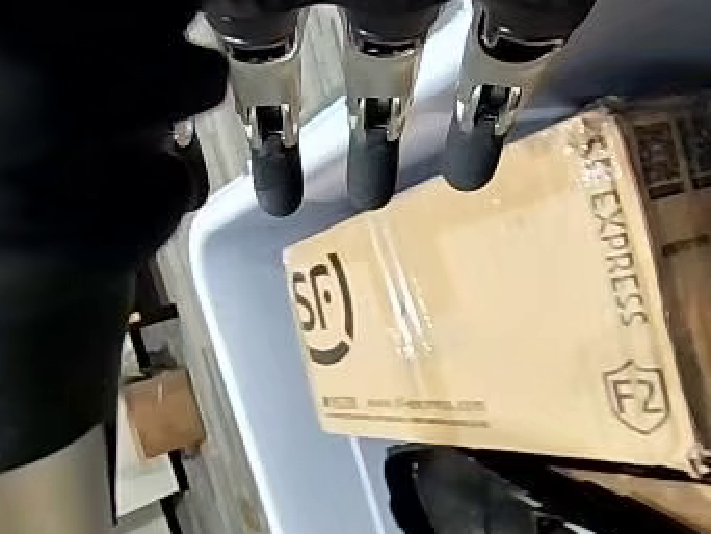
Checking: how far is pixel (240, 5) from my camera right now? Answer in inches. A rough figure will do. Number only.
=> 3
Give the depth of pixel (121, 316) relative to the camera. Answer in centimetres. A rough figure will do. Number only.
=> 6
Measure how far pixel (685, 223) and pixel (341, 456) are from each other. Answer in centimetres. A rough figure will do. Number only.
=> 30
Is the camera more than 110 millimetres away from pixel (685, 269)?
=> yep
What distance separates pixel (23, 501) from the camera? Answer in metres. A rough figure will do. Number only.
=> 0.06
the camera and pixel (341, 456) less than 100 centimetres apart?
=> yep
